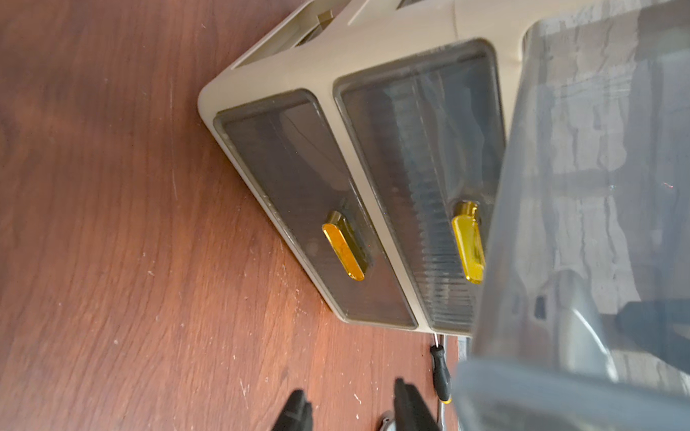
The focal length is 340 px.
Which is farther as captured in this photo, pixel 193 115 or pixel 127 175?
pixel 193 115

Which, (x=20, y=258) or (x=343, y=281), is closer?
(x=20, y=258)

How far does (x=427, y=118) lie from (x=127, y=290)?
0.148m

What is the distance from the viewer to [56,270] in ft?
0.444

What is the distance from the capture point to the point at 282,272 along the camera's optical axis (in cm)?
24.4

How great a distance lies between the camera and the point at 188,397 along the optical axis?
18.1 cm

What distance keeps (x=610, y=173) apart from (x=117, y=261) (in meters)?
0.178

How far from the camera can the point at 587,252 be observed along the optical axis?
6.2 cm

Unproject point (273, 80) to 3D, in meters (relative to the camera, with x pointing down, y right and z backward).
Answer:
(-0.056, -0.031, -0.149)

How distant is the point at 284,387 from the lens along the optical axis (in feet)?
0.797

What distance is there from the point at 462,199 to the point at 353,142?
5.7 centimetres

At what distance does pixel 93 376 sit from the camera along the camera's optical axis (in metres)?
0.145

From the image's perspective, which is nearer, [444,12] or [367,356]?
[444,12]

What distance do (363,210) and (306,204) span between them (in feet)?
0.118

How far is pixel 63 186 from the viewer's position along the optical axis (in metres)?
0.138

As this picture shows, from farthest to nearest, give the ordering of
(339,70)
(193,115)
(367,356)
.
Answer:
(367,356) > (193,115) > (339,70)

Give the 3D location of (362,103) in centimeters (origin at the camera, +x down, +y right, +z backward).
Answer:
(-4.4, 0.8, -14.2)

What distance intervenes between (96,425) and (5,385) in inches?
1.48

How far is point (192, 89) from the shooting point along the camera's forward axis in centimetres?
18.6

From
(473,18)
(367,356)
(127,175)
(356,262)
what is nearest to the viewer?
(473,18)

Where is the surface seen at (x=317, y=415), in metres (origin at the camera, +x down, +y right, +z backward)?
(0.146, -0.021, -0.275)

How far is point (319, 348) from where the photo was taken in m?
0.280

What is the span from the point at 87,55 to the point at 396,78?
5.09 inches
